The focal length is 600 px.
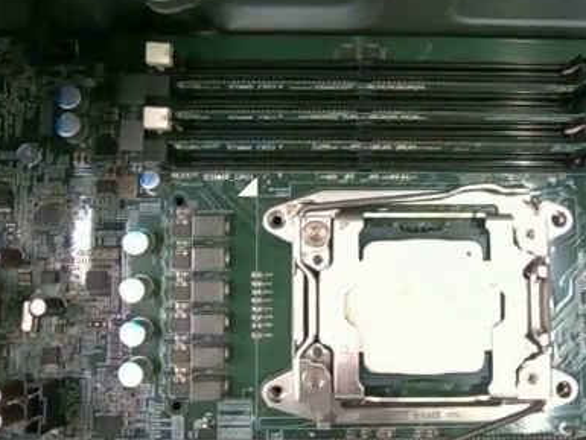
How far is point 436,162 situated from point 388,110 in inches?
0.92

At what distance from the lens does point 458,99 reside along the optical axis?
0.198m

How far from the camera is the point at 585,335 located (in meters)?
0.195

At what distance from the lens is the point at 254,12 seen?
0.646 ft

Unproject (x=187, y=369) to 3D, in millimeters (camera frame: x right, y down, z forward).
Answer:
(-34, 48, 196)

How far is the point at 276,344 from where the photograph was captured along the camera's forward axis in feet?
0.645

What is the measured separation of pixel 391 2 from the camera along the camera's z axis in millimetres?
186

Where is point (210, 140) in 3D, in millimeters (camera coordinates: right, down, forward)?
(-27, -26, 200)

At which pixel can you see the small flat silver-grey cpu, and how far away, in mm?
(423, 296), 189 mm

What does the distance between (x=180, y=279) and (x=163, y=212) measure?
23mm

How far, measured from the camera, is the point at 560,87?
0.198 m

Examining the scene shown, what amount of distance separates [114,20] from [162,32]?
1.6cm

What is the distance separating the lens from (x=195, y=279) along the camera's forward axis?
7.56 inches

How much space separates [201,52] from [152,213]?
56 millimetres

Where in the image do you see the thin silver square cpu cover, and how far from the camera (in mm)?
[528, 302], 190 mm

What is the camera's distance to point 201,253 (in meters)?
0.192
